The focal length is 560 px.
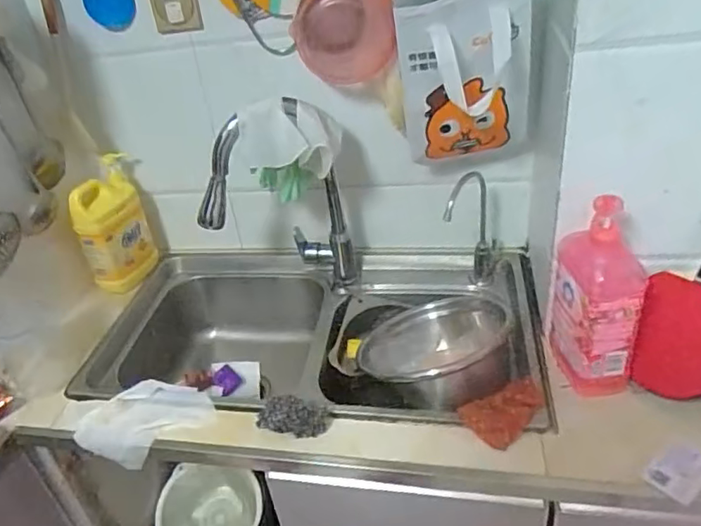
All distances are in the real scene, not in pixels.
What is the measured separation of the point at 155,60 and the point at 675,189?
0.865 meters

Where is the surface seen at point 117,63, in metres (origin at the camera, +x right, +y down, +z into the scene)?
(-0.445, -0.383, 1.029)

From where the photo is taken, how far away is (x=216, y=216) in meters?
0.951

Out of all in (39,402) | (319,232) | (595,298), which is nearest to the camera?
(595,298)

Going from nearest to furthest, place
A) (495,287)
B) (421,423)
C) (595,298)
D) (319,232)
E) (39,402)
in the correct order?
(595,298)
(421,423)
(39,402)
(495,287)
(319,232)

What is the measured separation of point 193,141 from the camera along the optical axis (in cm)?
110.8

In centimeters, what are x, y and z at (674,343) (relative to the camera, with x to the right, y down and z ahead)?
(42.8, 10.7, 80.6)

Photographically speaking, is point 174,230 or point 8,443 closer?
point 8,443

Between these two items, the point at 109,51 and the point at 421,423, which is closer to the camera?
the point at 421,423

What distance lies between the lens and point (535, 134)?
1001mm

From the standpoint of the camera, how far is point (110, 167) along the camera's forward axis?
1108 mm

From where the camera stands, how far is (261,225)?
1226mm

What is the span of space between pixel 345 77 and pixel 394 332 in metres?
0.464

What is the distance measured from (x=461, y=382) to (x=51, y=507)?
0.885 m

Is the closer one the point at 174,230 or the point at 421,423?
the point at 421,423

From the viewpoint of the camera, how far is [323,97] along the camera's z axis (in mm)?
999

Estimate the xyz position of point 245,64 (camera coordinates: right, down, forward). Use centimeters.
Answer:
(-18.8, -35.4, 98.1)

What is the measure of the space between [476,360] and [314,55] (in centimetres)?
57.3

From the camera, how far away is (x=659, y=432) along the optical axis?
2.554ft

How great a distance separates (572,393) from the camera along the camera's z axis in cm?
84.1

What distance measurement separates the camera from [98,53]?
1033 mm

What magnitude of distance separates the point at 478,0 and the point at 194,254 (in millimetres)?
784

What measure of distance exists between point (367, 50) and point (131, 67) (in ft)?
1.555
